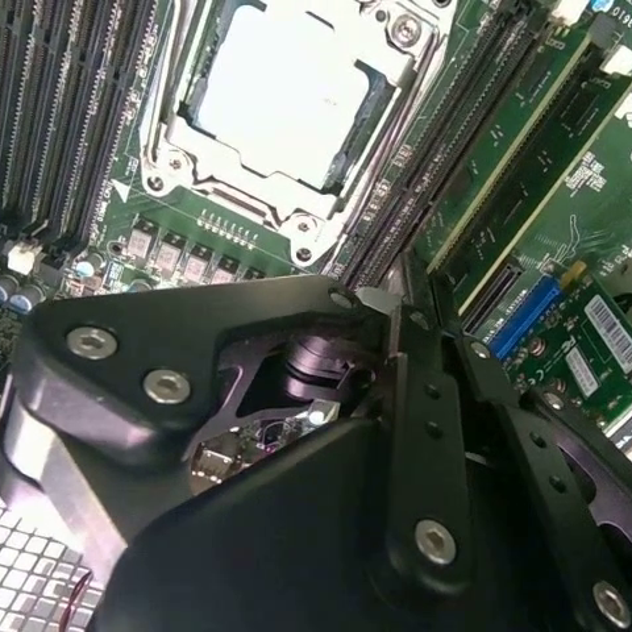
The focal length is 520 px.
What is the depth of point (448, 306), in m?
0.152
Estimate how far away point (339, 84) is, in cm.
15.5
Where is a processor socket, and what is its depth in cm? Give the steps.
Position in the image: (294, 98)
Opposite edges: (175, 35), (395, 143)
Size in the image = √((395 - 175)² + (143 - 35)²) = 245 px
Real size ≈ 7.2 cm
Depth = focal length · real size / size in the image = 520 · 7.2 / 245 = 15.3 cm
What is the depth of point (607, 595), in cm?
6.8
